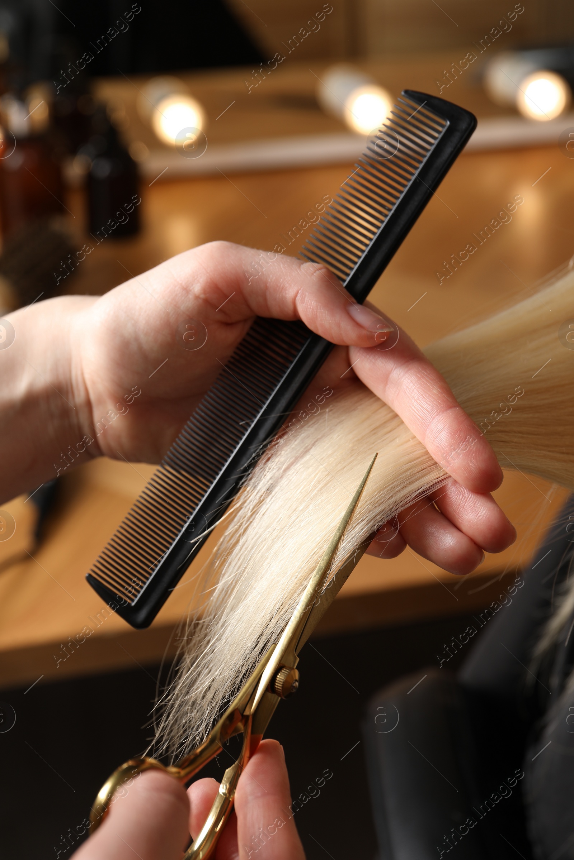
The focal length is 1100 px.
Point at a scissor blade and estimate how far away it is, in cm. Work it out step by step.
Position in the image: (309, 598)
Opposite edges: (254, 708), (376, 456)
Span in the image = √((376 - 254)² + (708 - 456)²) = 280 px
Actual span ≈ 7.9 cm
Distance = focal length · actual span / span in the image = 1100 · 7.9 / 280 = 31.0 cm
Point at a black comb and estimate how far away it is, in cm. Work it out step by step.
Position in the image: (276, 360)
Opposite edges: (113, 605), (448, 102)
Span in the image = √((448 - 113)² + (605 - 102)²) = 604 px
Actual span ≈ 19.7 cm
Distance = focal length · actual span / span in the image = 1100 · 19.7 / 604 = 35.9 cm
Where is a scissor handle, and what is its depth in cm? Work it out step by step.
Position in the image: (115, 783)
Opposite edges: (89, 832), (147, 758)
Span in the image = √((147 - 89)² + (832 - 758)²) = 94 px
Actual span ≈ 2.5 cm
Distance = focal length · actual span / span in the image = 1100 · 2.5 / 94 = 29.3 cm
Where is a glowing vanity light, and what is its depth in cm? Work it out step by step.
Position in the image: (353, 98)
Opposite edges: (322, 75), (383, 120)
Span in the image = √((383 - 322)² + (120 - 75)²) = 76 px
Actual span ≈ 5.5 cm
Distance = focal length · actual span / span in the image = 1100 · 5.5 / 76 = 79.6 cm
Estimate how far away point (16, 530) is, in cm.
45.5
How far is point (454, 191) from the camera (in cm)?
69.7
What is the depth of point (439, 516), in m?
0.37
